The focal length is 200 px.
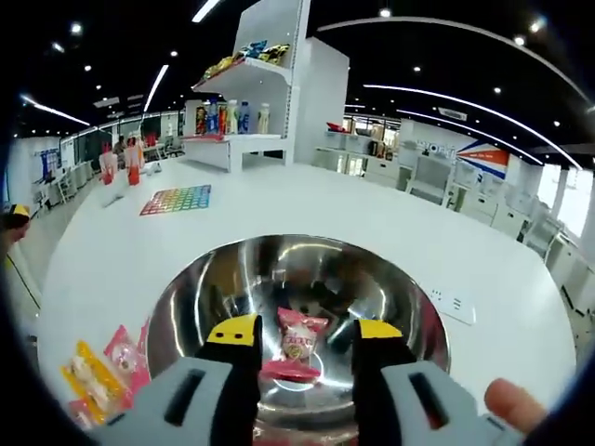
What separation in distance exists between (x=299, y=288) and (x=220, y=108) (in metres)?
1.143

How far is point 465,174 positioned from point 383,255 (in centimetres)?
189.4

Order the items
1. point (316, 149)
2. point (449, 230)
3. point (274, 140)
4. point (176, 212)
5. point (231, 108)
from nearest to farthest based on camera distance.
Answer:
point (176, 212), point (449, 230), point (231, 108), point (274, 140), point (316, 149)

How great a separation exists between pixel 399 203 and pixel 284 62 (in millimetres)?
926

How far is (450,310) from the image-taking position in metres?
0.210

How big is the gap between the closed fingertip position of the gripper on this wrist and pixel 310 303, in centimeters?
3.6

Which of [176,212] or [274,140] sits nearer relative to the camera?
[176,212]

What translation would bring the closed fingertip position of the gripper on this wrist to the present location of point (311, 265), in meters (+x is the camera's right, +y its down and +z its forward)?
(-0.006, -0.018, 0.046)

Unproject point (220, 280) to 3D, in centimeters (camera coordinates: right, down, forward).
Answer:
(-7.1, 4.7, 14.8)

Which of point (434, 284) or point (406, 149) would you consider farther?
point (406, 149)

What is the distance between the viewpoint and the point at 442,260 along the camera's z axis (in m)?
0.329

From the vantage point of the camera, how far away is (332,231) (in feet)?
1.308

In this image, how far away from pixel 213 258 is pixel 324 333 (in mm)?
113

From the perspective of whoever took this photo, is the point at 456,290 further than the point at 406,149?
No

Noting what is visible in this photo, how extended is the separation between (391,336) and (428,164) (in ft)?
6.801

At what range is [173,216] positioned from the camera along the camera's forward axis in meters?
0.395

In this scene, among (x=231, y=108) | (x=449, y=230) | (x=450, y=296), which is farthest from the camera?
(x=231, y=108)

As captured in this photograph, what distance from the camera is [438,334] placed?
95mm

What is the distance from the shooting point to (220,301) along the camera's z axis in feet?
0.461

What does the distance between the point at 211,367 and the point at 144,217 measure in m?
0.501

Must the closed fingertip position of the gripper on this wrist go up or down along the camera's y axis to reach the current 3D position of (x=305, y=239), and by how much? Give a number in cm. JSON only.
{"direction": "up", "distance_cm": 4.1}

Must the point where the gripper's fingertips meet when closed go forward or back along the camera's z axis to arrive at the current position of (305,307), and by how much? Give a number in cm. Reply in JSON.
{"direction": "forward", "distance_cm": 3.2}

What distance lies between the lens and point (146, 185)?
0.608 meters

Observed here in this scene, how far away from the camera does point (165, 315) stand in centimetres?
9.8

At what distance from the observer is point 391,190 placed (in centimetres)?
77.9

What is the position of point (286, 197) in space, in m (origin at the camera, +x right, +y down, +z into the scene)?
(-0.056, -0.077, 0.562)

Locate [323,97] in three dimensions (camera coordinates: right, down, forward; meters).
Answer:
(0.260, -1.949, 2.542)
